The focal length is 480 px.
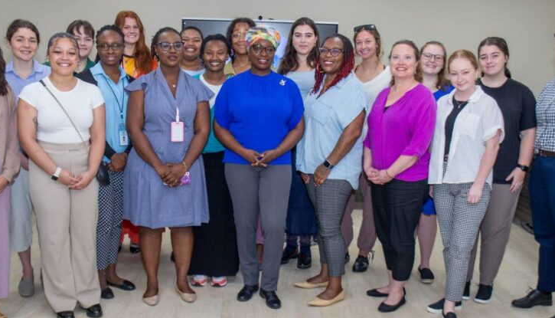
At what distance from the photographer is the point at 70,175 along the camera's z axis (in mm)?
2379

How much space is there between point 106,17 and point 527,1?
6597 mm

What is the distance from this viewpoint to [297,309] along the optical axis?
290 cm

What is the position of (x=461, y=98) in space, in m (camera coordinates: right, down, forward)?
(1.01, -0.33, 2.67)

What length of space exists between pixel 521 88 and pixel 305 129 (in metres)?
1.25

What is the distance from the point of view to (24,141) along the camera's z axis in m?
2.31

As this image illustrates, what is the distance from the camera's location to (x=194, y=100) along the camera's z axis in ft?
8.80

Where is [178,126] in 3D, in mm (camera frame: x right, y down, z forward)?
(-548, -183, 2618)

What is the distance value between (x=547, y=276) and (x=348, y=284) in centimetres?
122

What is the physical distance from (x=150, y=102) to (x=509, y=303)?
2.55 metres

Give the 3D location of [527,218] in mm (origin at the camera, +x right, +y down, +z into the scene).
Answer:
(2391, 572, 4733)

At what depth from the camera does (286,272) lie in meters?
3.49

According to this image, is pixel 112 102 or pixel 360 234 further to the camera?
pixel 360 234

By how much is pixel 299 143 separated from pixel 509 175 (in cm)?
122

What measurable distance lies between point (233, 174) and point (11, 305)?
156 cm

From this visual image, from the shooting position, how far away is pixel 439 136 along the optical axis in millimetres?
2684

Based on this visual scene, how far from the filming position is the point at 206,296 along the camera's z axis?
9.89 ft

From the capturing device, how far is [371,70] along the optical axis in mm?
3308

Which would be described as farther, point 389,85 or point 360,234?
point 360,234

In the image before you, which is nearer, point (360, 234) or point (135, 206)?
point (135, 206)

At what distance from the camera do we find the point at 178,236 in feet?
9.52
